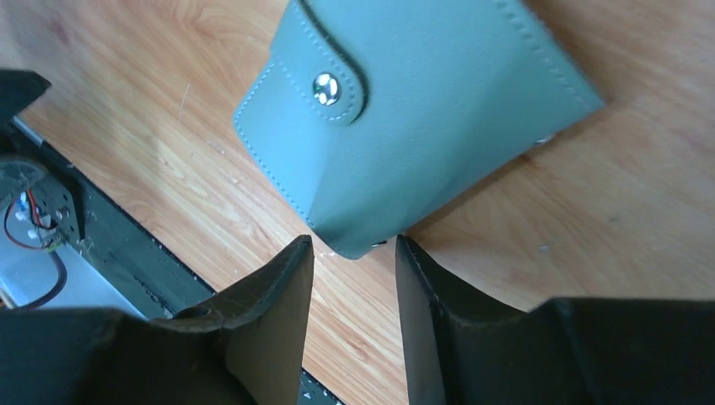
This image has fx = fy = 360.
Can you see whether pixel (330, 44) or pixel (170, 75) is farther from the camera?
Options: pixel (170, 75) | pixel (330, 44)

pixel (170, 75)

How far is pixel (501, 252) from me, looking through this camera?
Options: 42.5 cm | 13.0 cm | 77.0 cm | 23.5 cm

13.0 cm

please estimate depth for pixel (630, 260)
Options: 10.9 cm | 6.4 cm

10.9 cm

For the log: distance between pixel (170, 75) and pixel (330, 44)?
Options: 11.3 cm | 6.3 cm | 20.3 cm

11.3 cm

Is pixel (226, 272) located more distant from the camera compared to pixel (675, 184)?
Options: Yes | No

Yes

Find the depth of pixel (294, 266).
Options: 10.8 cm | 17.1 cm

10.8 cm

